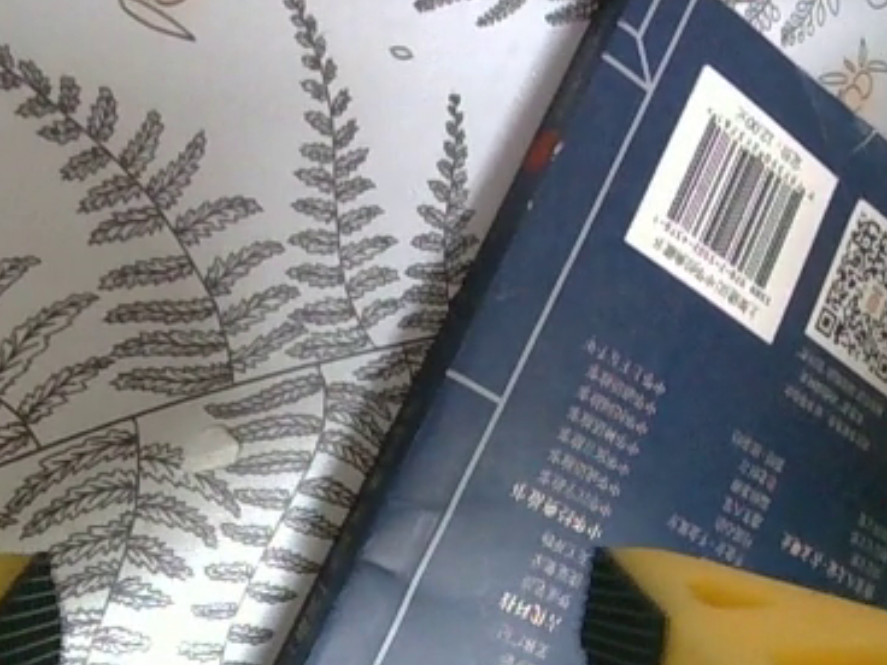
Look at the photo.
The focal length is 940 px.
Is the dark blue book at <738, 343> less than 20 cm from where the fingers end? True or false?
true

